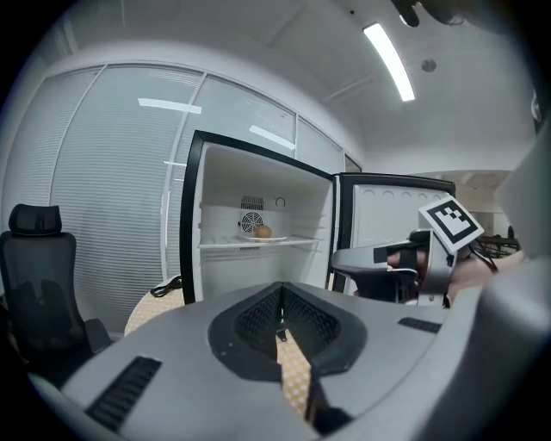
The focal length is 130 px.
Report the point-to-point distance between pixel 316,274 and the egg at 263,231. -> 24.5 centimeters.
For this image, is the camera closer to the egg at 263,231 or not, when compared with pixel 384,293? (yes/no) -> No.
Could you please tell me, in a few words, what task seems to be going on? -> Handling food in a fridge
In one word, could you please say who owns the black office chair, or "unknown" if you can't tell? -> Unknown
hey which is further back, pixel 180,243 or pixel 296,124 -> Pixel 296,124.
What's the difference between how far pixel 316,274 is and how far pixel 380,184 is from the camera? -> 10.4 centimeters.
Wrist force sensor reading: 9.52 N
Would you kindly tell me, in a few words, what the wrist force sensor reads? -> 9.52 N
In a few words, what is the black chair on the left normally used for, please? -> Sitting on
